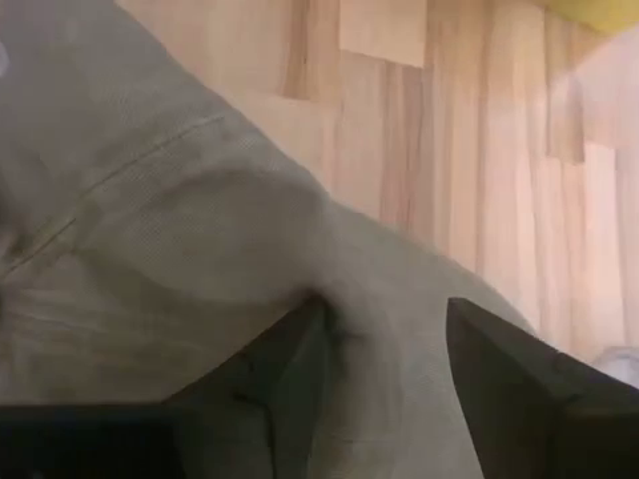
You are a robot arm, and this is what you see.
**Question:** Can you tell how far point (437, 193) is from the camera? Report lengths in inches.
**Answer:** 7.3 inches

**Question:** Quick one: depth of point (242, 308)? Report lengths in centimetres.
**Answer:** 14.7 centimetres

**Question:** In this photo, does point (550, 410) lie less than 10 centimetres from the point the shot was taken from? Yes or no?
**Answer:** Yes

